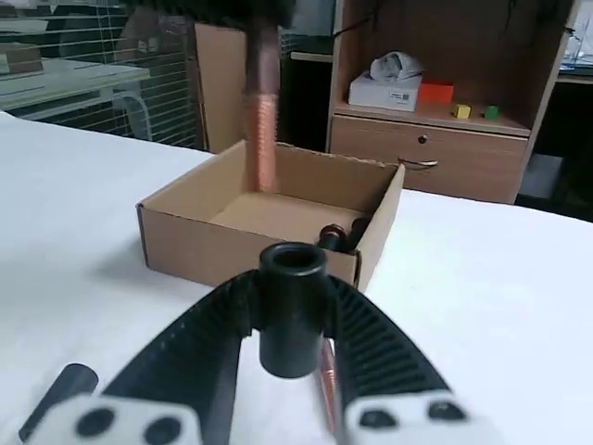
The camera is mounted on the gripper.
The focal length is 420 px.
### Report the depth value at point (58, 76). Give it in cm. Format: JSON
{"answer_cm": 101.2}

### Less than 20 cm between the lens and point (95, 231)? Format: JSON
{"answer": false}

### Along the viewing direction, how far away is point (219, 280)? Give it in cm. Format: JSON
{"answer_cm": 28.1}

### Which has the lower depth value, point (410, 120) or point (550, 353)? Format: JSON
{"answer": "point (550, 353)"}

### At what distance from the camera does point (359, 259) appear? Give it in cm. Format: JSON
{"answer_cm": 23.6}

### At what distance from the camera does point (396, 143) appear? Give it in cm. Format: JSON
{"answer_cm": 113.3}

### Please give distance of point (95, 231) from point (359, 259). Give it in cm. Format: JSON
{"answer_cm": 23.0}

